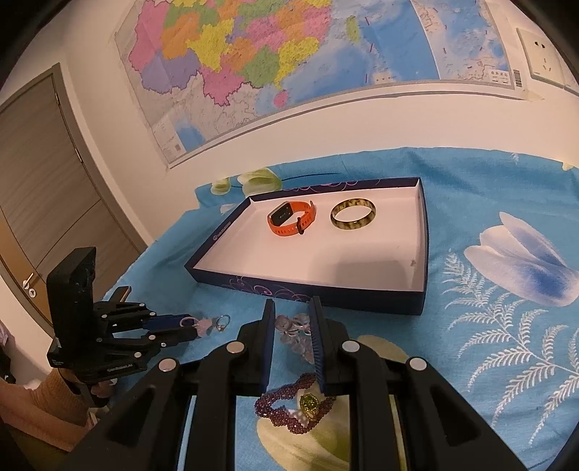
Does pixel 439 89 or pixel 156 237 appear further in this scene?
pixel 156 237

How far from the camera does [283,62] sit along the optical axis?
0.28 metres

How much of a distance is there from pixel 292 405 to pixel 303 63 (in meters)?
0.45

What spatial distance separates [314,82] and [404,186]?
0.23m

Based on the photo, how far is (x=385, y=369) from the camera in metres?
0.07

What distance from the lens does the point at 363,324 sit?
0.562 feet

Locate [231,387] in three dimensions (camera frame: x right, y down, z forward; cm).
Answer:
(-1.9, 4.5, 6.1)

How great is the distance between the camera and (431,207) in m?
0.24

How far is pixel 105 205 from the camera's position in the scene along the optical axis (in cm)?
97.2

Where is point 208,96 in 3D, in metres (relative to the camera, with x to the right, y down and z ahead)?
(-0.187, -0.352, 0.392)

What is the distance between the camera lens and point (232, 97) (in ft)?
1.23

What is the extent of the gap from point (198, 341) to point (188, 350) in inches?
0.67

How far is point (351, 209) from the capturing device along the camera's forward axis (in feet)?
0.99

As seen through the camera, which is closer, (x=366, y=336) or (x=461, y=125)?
(x=366, y=336)

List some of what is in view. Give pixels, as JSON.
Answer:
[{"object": "clear crystal bead bracelet", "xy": [295, 328]}]

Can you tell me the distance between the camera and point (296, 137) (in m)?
0.39

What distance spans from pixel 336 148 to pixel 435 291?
30.6 centimetres

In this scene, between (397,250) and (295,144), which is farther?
(295,144)
